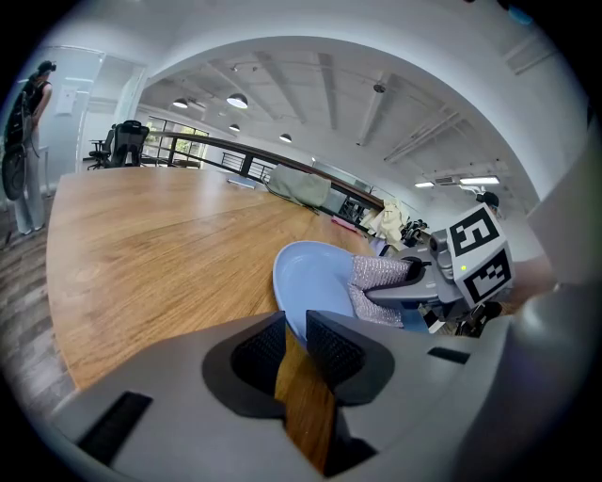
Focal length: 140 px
1. farther from camera: the spot at pixel (180,296) or the plate at (314,272)?
the plate at (314,272)
2. How far off is the spot at pixel (236,273) from whoever took this picture, in millimeters?
165 mm
3. What's the distance between the plate at (314,272) and the spot at pixel (247,234), in millimeters?
142 mm
